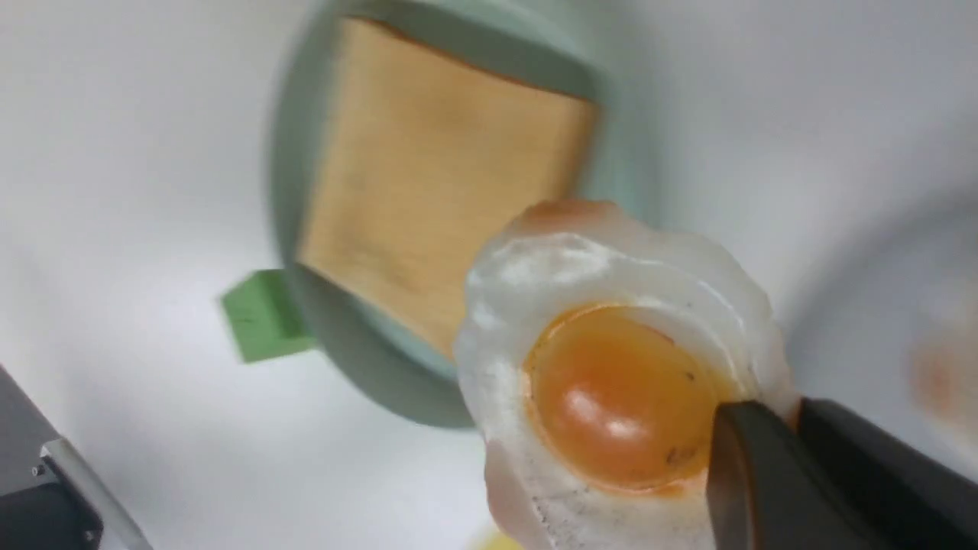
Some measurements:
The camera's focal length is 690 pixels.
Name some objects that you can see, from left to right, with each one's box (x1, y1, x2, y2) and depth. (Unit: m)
- green block: [221, 270, 313, 363]; 0.316 m
- light green plate: [270, 0, 657, 426]; 0.248 m
- bread slice: [299, 18, 597, 357]; 0.273 m
- yellow object: [524, 306, 734, 492]; 0.115 m

